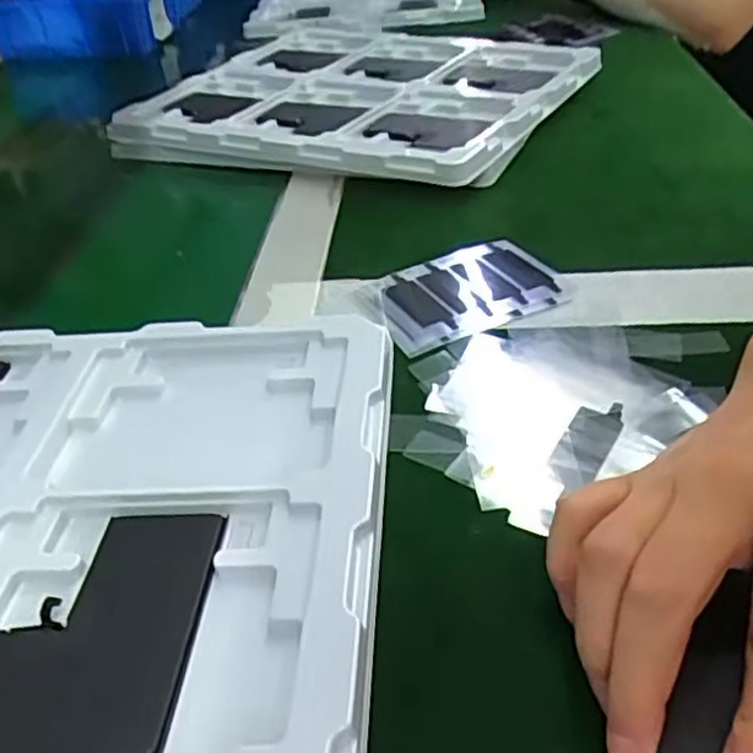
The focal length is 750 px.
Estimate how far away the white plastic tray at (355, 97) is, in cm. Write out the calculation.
Endpoints: (107, 134), (599, 51)
Physical span ≈ 41.1 cm
Span in pixels = √((599 − 107)² + (134 − 51)²) = 499 px
Depth = focal length × physical span / span in pixels = 750 × 41.1 / 499 = 61.8 cm
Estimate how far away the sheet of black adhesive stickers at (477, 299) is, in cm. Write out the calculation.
Endpoints: (391, 336), (562, 275)
Physical span ≈ 9.5 cm
Span in pixels = √((562 − 391)² + (336 − 275)²) = 182 px
Depth = focal length × physical span / span in pixels = 750 × 9.5 / 182 = 39.1 cm
